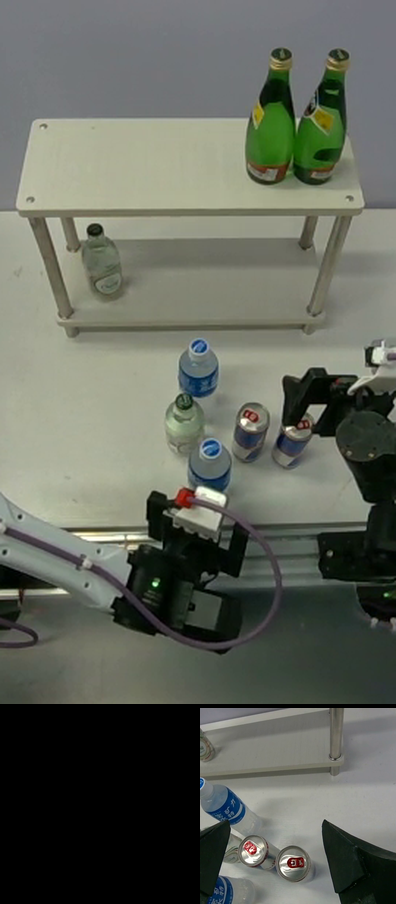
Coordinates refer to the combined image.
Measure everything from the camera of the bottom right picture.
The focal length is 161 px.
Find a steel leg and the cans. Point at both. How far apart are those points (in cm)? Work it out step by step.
Steel leg: pixel (335, 732), depth ≈ 31.8 cm
Cans: pixel (294, 863), depth ≈ 23.8 cm
Difference in the image plane ≈ 24.8 cm
Depth difference = 31.8 − 23.8 = 8.0 cm
Distance = √(difference in the image plane² + depth difference²) = √(24.8² + 8.0²) = 26.1 cm
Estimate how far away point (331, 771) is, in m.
0.428
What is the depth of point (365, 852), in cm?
7.4
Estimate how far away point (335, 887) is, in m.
0.109
